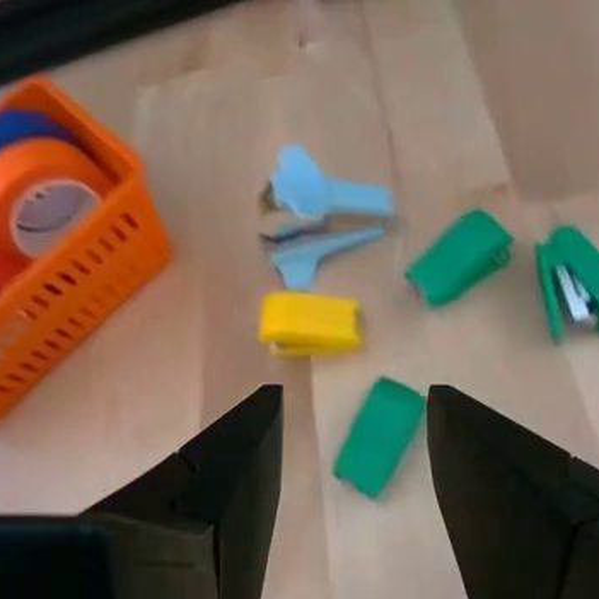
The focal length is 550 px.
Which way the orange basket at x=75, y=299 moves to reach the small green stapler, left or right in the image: right.
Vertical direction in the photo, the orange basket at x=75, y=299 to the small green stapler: down.
